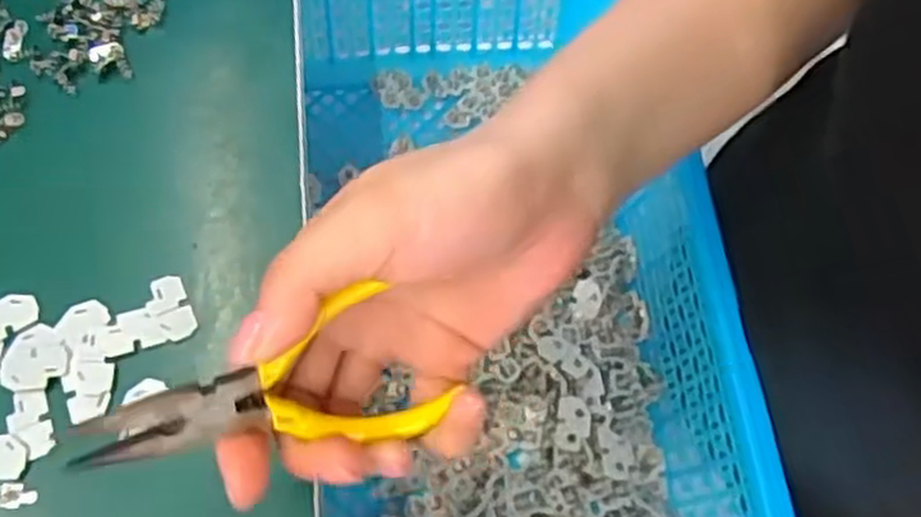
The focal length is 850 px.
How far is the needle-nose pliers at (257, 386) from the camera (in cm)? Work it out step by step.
Edges: (88, 434), (385, 283)
Actual span across the view ≈ 9.8 cm
Span in the image = √((385 - 88)² + (434 - 283)²) = 333 px
Distance from the camera = focal length × actual span / span in the image = 850 × 9.8 / 333 = 25.0 cm
